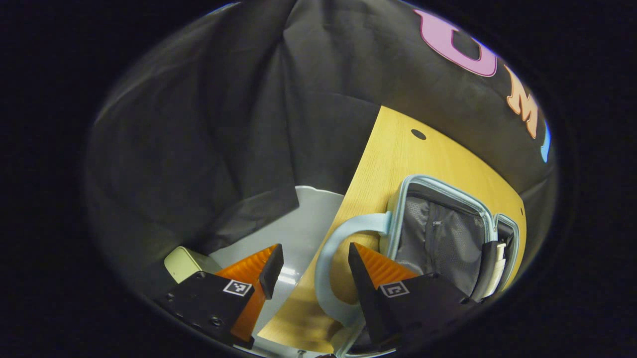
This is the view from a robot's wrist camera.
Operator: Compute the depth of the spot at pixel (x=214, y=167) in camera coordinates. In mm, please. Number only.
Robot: 430
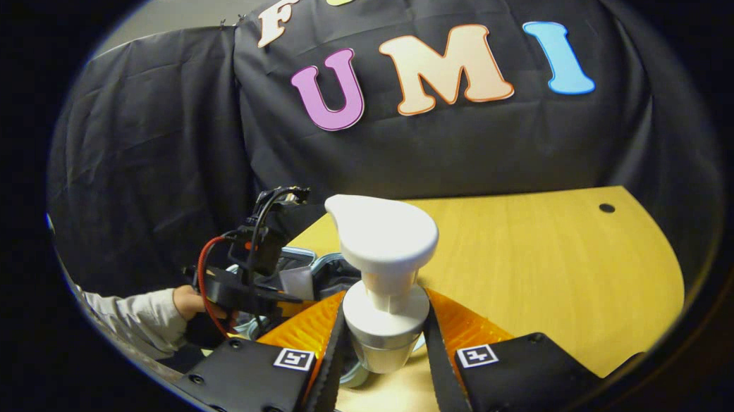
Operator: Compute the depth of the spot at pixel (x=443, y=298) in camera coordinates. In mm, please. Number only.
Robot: 118
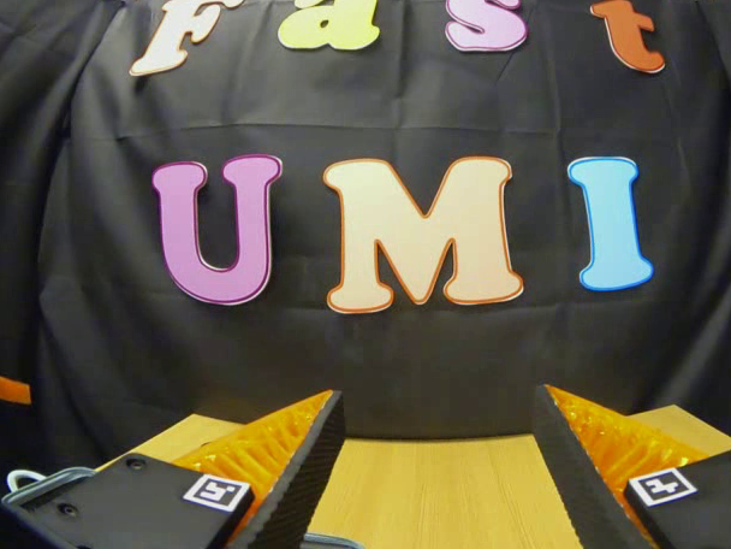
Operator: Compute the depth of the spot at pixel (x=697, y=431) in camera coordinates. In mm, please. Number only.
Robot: 527
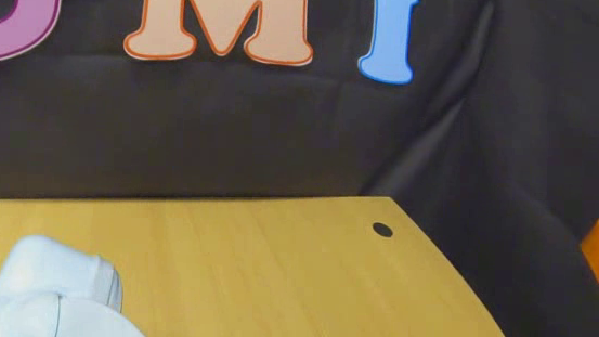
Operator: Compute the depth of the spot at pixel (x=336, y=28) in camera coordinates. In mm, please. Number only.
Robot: 617
